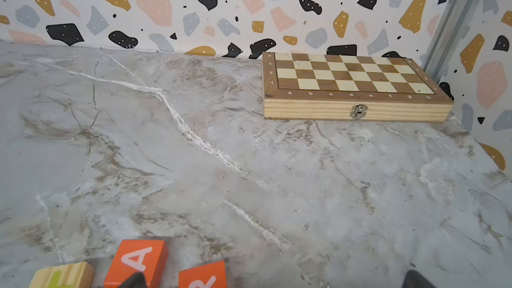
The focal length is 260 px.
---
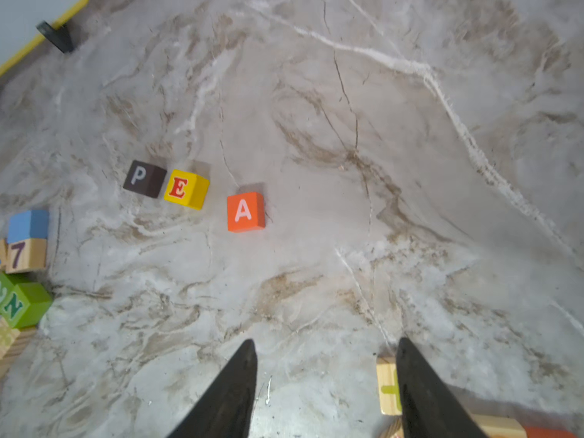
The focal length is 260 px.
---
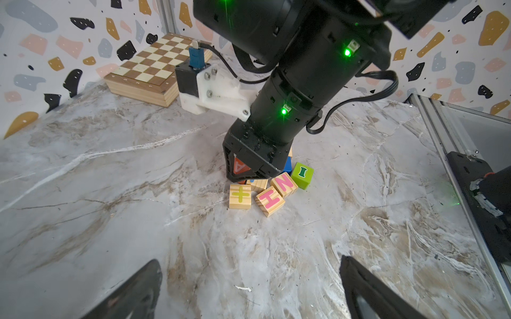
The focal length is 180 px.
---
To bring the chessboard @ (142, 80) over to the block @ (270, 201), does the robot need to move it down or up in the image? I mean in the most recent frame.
Down.

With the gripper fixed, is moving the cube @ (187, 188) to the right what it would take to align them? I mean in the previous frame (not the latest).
Yep.

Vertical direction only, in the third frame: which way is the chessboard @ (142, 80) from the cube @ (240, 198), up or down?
Up.

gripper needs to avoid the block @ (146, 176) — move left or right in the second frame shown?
Right.

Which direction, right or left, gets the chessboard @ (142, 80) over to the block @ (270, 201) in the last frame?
Right.

